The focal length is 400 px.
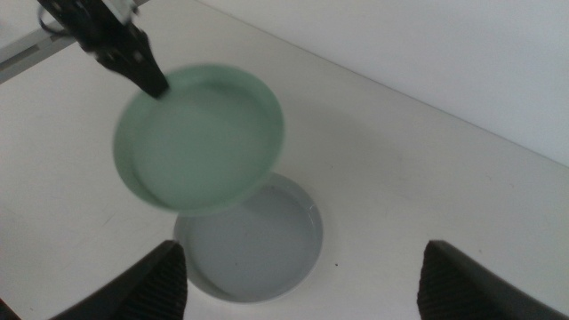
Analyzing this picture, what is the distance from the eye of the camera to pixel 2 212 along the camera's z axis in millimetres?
542

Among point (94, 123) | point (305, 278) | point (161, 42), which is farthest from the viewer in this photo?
point (161, 42)

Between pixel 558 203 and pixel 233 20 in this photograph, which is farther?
pixel 233 20

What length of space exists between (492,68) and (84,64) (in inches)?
26.33

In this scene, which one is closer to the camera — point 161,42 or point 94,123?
point 94,123

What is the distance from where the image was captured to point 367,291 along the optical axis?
18.89 inches

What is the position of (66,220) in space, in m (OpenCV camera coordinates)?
(-0.290, 0.081, 0.536)

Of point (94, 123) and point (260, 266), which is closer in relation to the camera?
point (260, 266)

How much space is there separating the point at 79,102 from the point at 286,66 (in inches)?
13.85

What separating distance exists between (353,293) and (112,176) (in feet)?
1.204

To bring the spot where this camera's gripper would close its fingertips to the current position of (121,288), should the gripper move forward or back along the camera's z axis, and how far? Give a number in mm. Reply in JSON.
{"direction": "back", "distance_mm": 33}

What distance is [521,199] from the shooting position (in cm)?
55.8

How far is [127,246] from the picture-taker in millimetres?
512

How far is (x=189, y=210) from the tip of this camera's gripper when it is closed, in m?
0.296

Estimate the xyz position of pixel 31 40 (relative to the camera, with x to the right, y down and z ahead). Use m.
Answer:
(-0.490, -0.229, 0.781)

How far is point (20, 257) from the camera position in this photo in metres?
0.505

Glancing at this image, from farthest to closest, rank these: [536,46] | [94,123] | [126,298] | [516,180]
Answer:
[94,123] → [516,180] → [536,46] → [126,298]

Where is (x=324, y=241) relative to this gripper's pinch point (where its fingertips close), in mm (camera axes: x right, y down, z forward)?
(45, 74, 399)

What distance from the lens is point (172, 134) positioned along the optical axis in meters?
0.456

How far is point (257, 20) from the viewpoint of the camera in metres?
0.802

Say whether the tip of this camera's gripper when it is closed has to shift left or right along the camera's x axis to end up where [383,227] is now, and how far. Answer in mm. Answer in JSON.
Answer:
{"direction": "right", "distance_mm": 124}

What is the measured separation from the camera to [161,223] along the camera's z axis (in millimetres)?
530

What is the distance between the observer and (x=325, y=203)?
0.553 metres

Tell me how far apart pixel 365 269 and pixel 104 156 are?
1.329ft

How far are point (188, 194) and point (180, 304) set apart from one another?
31.6 cm

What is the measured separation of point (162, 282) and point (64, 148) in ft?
1.961

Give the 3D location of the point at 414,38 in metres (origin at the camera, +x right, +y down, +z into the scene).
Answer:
(0.201, -0.186, 0.624)
